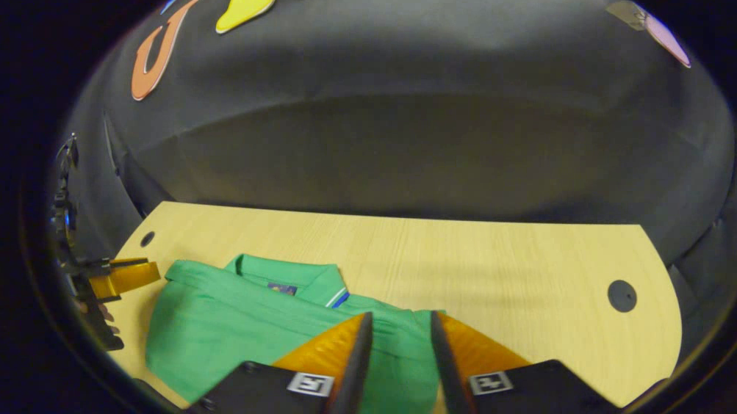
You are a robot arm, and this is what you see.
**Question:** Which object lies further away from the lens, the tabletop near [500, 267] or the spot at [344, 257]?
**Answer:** The spot at [344, 257], it's more distant.

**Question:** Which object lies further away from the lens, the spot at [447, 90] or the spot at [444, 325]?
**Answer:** The spot at [447, 90], it's more distant.

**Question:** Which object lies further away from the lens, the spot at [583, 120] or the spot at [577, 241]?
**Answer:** The spot at [577, 241], it's more distant.

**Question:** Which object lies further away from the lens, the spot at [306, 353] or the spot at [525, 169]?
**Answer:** The spot at [525, 169], it's more distant.

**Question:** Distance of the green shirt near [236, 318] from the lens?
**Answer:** The camera is 20.2 centimeters from the green shirt near [236, 318].

